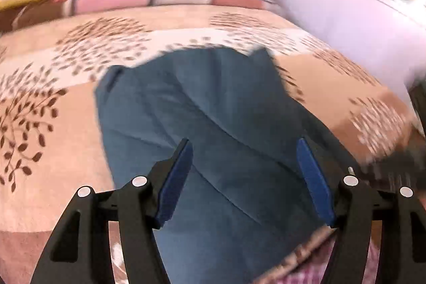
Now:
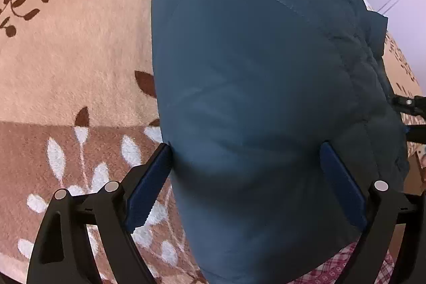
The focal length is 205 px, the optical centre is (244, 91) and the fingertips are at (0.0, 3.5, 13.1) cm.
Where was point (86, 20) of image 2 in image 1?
[77, 157]
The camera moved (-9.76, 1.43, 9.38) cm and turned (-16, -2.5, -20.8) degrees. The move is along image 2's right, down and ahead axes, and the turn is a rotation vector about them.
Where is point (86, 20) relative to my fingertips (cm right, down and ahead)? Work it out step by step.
Same point in image 1: (77, 157)
Lens distortion: too large to triangulate
Depth ≈ 16.3 cm
Right of the camera ≈ -17.3 cm
Down from the camera ≈ -7.8 cm
Offset = (right, down, depth) - fingertips = (-17.3, -7.8, 16.3) - (0.0, 3.5, 13.1) = (-17.3, -11.3, 3.2) cm
If I closed now, would that point be between the fingertips? no
